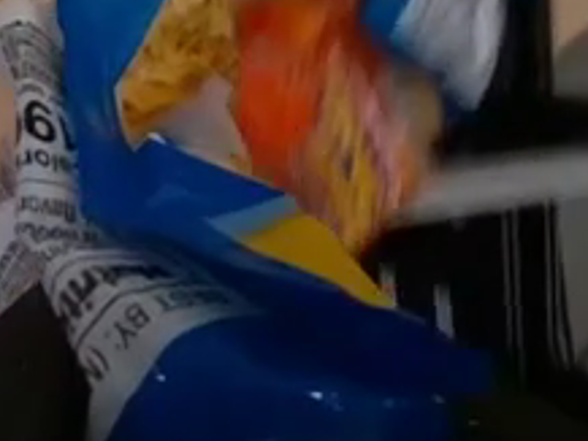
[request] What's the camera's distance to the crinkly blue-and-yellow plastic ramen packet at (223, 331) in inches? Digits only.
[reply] 3.1
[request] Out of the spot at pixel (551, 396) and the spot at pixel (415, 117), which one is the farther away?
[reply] spot at pixel (551, 396)
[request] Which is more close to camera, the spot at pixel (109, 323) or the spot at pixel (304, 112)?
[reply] spot at pixel (109, 323)
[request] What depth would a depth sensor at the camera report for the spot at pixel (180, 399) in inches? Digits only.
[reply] 2.9
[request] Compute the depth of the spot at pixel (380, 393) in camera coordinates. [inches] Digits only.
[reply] 3.0
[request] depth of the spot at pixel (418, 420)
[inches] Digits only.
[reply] 2.8
